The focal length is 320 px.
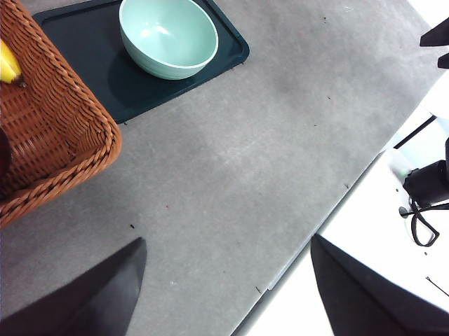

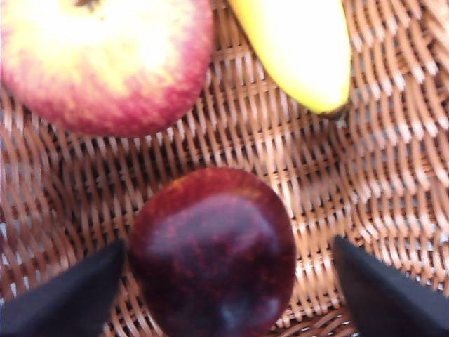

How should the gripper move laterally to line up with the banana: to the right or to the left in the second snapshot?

right

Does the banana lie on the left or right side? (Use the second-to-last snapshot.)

left

